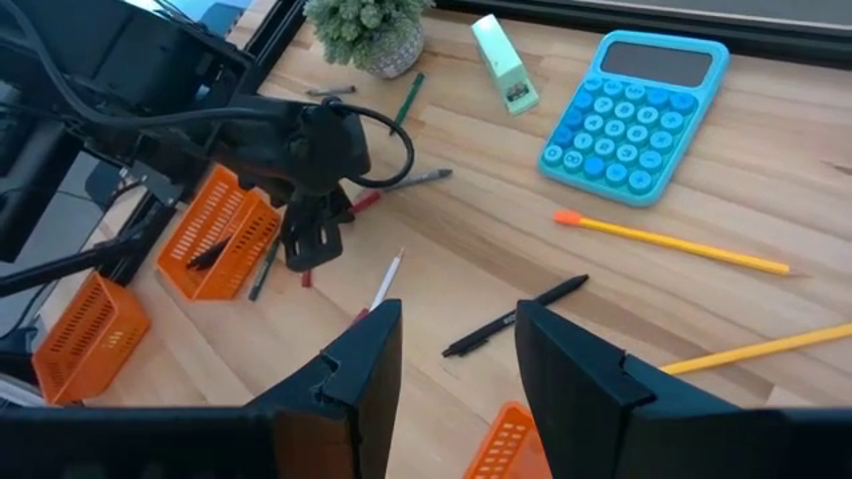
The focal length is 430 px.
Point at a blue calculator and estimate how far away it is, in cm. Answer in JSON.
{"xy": [617, 145], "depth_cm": 37.4}
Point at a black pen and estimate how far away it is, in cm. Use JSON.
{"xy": [474, 339], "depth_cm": 38.6}
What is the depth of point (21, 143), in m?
0.84
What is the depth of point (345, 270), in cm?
48.6
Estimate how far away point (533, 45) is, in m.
0.48
